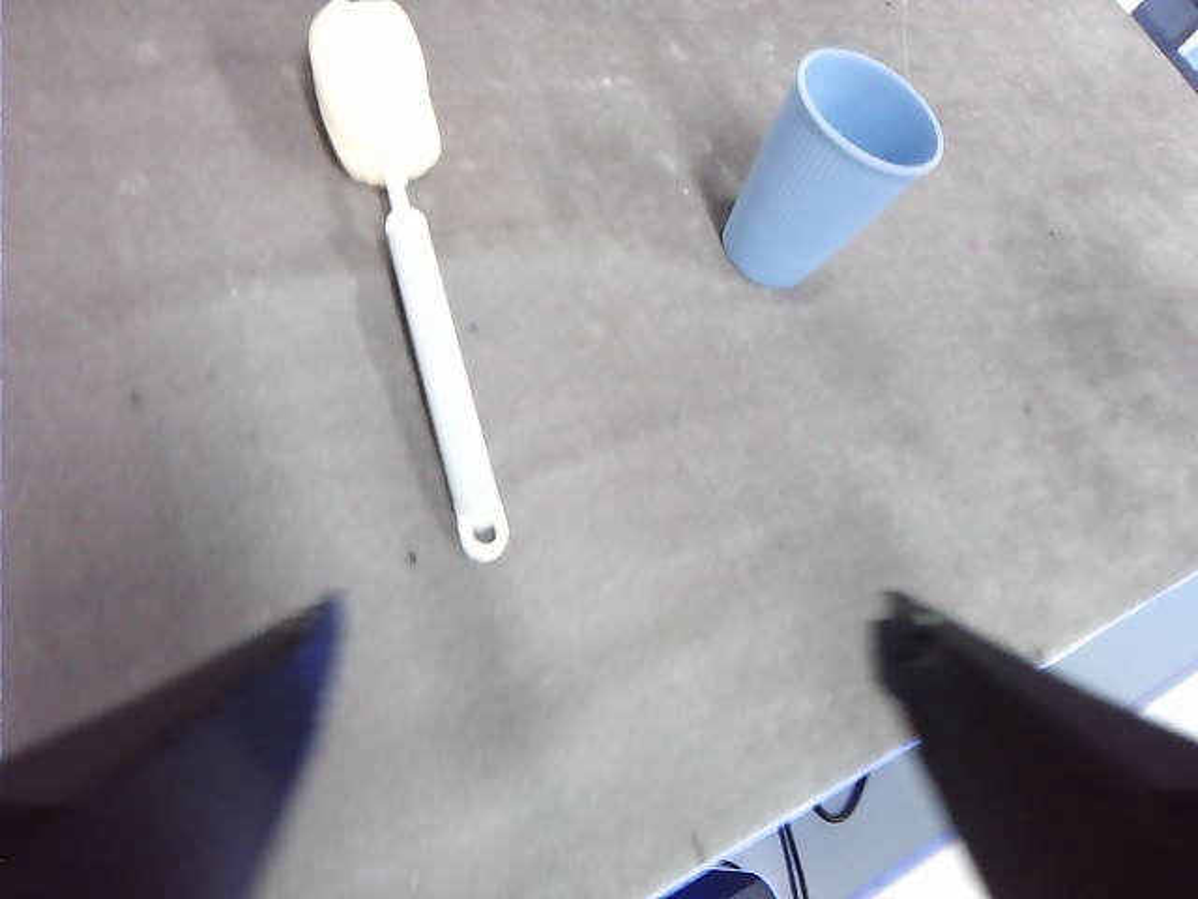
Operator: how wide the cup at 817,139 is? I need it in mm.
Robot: 70 mm
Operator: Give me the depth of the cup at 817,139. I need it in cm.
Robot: 40.8 cm
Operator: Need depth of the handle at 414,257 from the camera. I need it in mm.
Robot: 388 mm
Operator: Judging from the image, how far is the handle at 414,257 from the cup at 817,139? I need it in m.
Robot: 0.198 m
